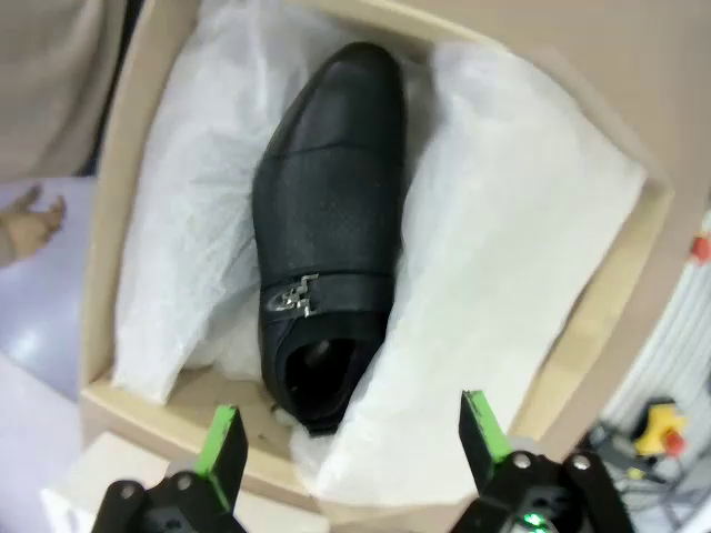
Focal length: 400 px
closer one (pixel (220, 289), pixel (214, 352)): Pixel (220, 289).
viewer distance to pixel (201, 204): 10 in.
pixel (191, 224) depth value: 10 in.
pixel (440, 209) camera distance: 8 in.
